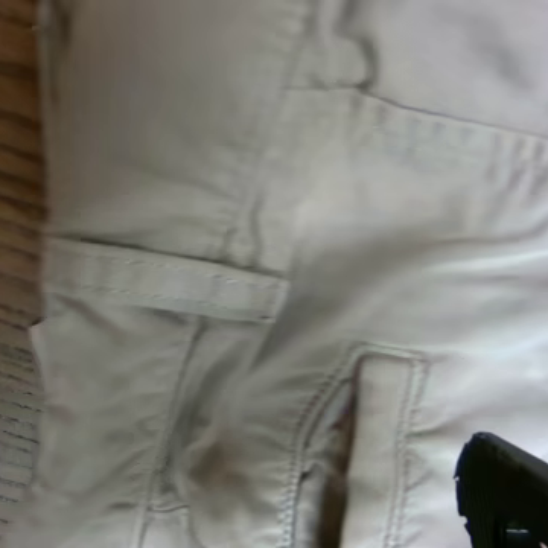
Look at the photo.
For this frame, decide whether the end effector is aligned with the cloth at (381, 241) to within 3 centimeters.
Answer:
no
